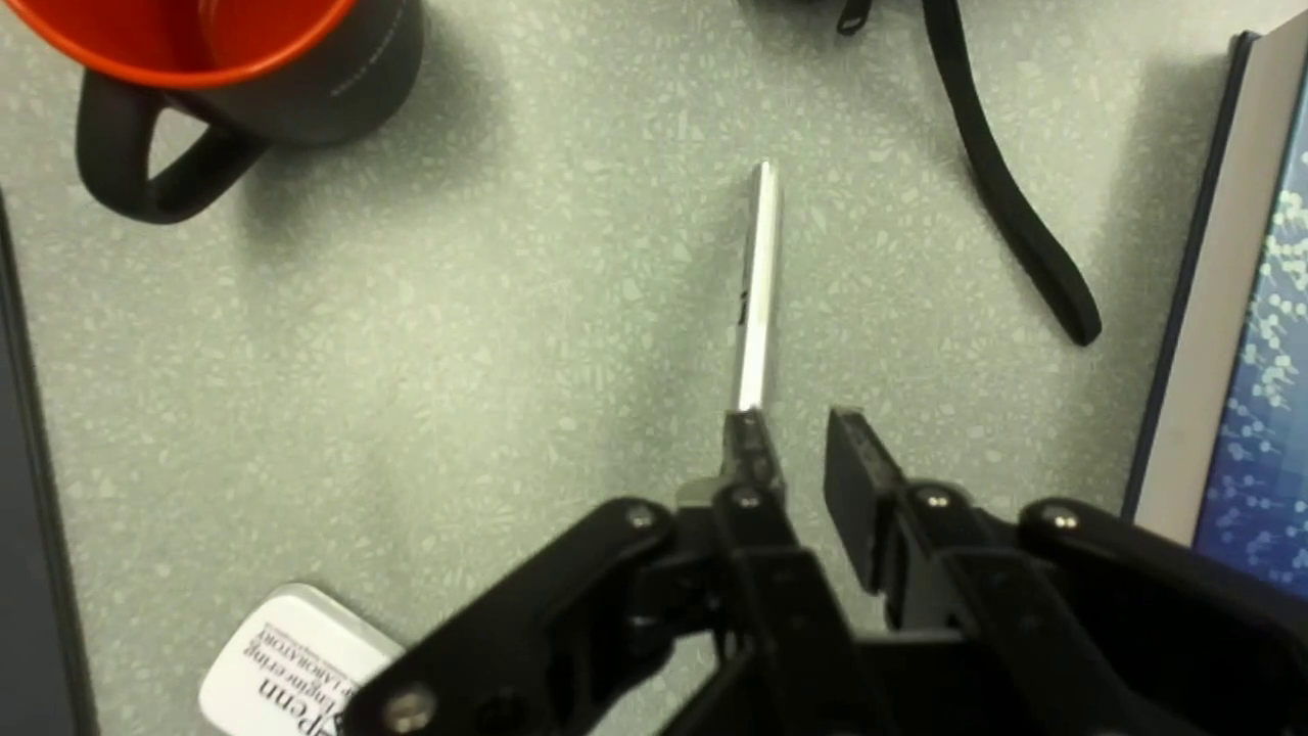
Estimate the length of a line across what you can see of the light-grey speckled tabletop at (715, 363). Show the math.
Physical size ≈ 37.9 cm
Endpoints: (37, 371), (1152, 358)
Size in the image = √((1152 − 37)² + (371 − 358)²) = 1115 px
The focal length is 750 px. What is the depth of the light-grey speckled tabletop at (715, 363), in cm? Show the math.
Distance = focal length × physical size / size in the image = 750 × 37.9 / 1115 = 25.5 cm
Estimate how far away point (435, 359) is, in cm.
24.8
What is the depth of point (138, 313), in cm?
24.2
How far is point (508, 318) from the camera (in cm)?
24.9
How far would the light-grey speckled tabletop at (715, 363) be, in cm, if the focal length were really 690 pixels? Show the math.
Distance = focal length × physical size / size in the image = 690 × 37.9 / 1115 = 23.5 cm
